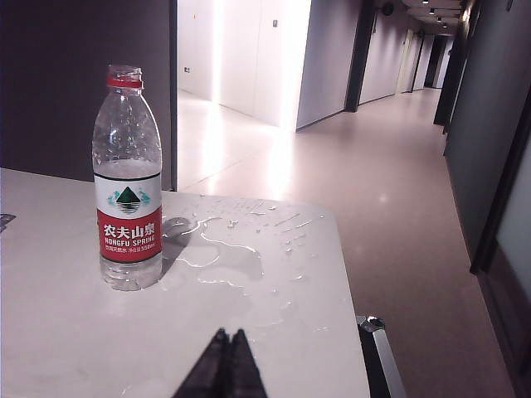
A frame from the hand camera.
Query: What is the longest measurement of the bottle in m?
Result: Around 0.231 metres
